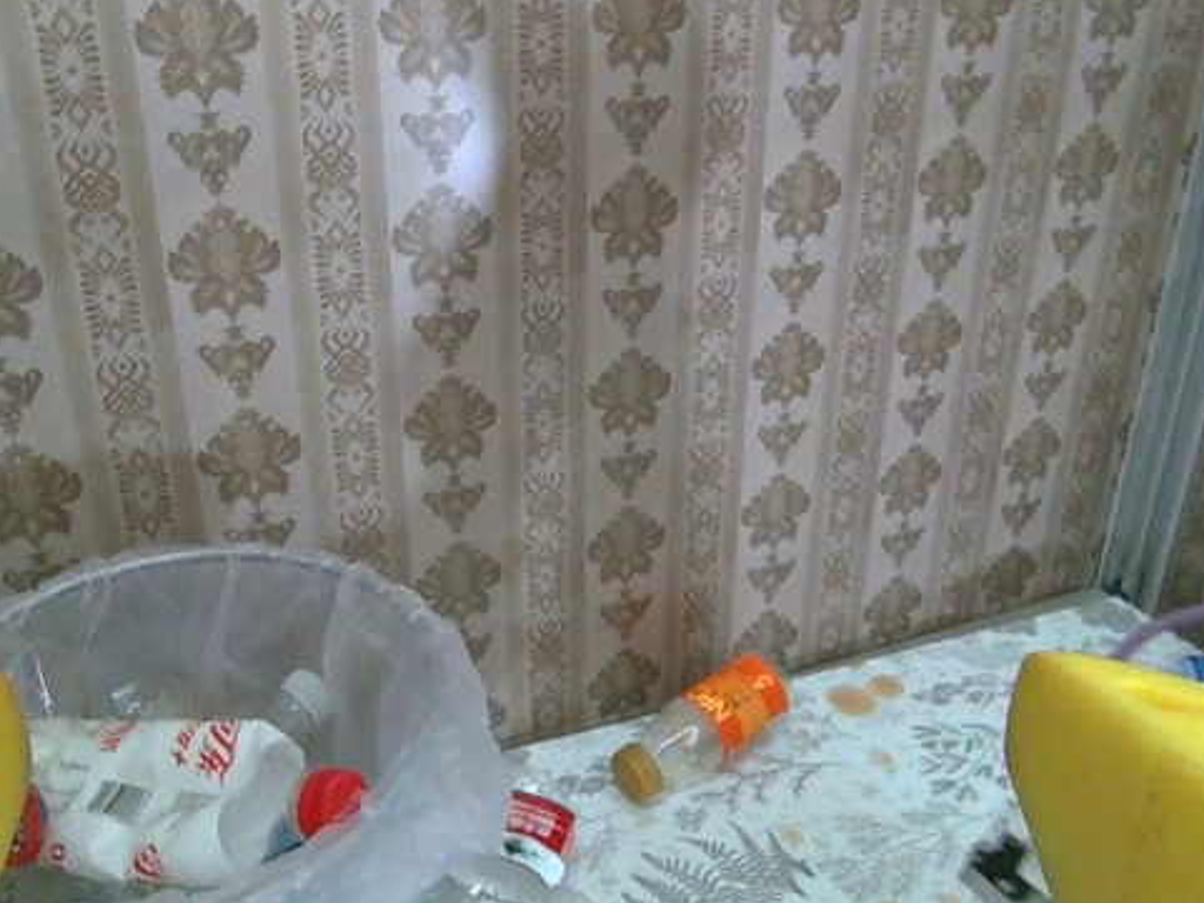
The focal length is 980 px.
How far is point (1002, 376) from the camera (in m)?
0.86
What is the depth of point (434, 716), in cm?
42.6
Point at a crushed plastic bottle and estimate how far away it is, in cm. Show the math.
Location: (707, 726)
Edges: (622, 790), (780, 671)
Size in pixels = sqrt((780 - 622)^2 + (790 - 671)^2) = 198 px
Actual size ≈ 15.9 cm
Depth = focal length * actual size / size in pixels = 980 * 15.9 / 198 = 78.7 cm
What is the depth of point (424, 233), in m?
0.65
